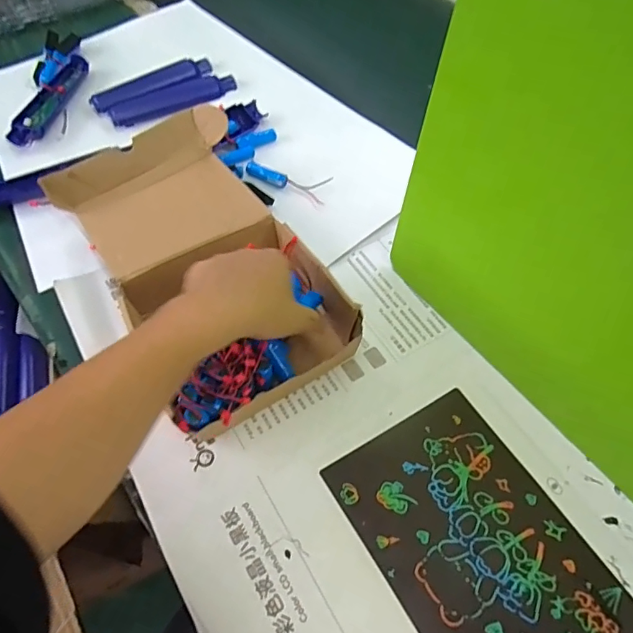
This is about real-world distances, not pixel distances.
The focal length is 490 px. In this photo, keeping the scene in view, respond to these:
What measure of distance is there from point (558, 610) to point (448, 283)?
1.091ft

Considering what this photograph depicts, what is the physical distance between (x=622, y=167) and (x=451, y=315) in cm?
22.3

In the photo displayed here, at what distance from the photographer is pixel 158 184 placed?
1.737 feet

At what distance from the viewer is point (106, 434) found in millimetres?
281

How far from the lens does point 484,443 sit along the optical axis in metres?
0.41

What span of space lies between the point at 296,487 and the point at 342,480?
0.04 metres

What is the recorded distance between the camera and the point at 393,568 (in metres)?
0.36

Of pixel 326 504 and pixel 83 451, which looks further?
pixel 326 504

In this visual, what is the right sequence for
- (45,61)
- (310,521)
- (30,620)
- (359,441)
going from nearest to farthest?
(30,620)
(310,521)
(359,441)
(45,61)

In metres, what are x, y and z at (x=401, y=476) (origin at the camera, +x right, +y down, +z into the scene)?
(0.069, 0.130, 0.400)

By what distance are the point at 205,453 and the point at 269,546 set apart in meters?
0.09

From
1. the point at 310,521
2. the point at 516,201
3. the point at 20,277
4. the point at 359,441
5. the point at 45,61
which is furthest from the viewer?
the point at 45,61

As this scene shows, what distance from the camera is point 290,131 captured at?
630mm

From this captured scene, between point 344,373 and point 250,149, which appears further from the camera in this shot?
point 250,149

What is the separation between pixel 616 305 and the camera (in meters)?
0.49

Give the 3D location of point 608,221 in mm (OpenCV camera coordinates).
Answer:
(296, -96, 501)

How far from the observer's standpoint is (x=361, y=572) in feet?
1.18

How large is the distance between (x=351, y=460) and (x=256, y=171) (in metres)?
0.34

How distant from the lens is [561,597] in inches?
13.94

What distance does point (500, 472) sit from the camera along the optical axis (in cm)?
40.1

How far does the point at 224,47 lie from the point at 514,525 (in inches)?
26.26

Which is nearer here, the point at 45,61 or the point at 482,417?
the point at 482,417

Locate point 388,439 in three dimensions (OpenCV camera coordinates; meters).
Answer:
(0.061, 0.104, 0.417)
